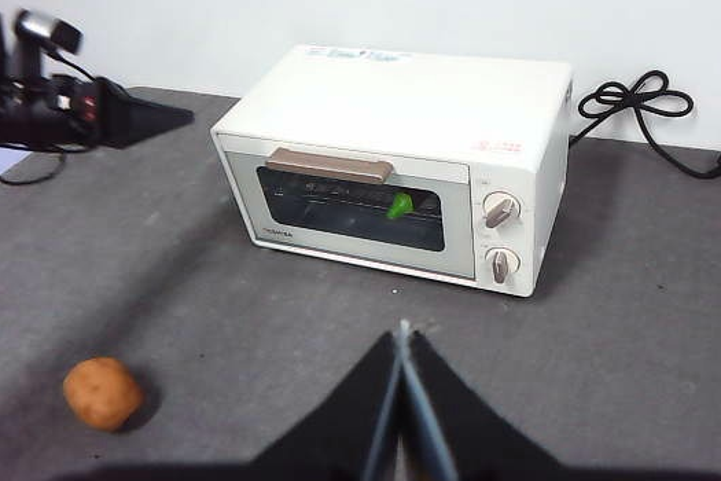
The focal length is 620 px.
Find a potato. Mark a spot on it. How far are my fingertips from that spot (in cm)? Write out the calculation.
Where the fingertips would meet: at (403, 345), depth ~ 13.4 cm
Potato: at (100, 389), depth ~ 60.8 cm
Forward = object depth - fingertip depth = 60.8 - 13.4 = 47.4 cm
Right of the fingertips ~ -29.6 cm
Down from the fingertips ~ 13.4 cm
Total distance = sqrt(forward**2 + right**2 + down**2) = sqrt(47.4**2 + (-29.6)**2 + 13.4**2) = 57.5 cm
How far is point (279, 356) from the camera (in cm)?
68.4
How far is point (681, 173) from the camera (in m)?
0.858
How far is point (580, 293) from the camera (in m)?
0.714
